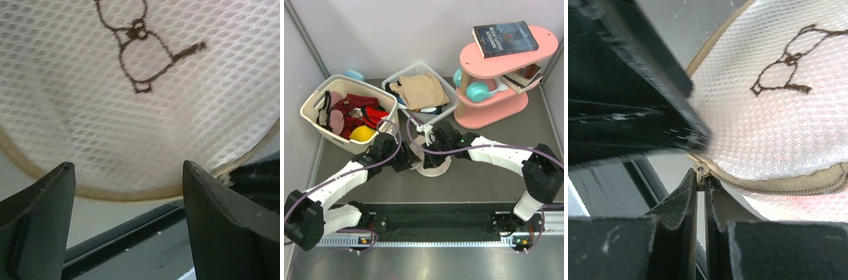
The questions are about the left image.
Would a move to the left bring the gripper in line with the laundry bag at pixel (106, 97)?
Yes

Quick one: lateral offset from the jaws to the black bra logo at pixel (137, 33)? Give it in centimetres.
Right 0.4 centimeters

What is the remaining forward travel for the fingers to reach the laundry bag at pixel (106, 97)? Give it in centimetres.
2.7 centimeters

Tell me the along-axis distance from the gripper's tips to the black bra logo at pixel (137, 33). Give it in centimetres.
4.7 centimeters

